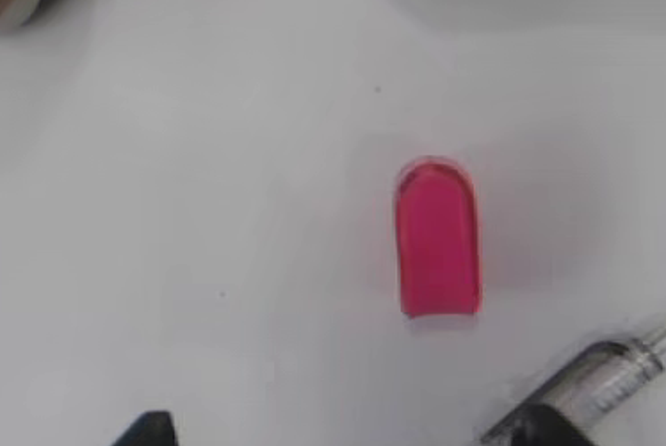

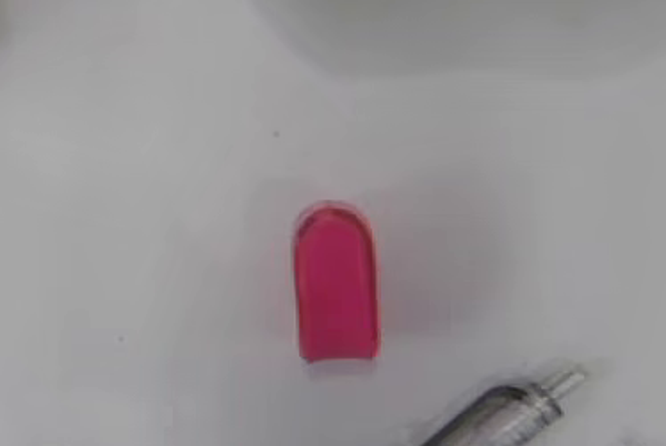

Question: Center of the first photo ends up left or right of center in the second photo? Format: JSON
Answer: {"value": "left"}

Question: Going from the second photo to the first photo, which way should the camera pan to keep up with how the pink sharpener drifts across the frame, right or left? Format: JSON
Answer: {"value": "right"}

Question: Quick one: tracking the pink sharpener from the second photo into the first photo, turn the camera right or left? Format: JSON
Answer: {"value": "right"}

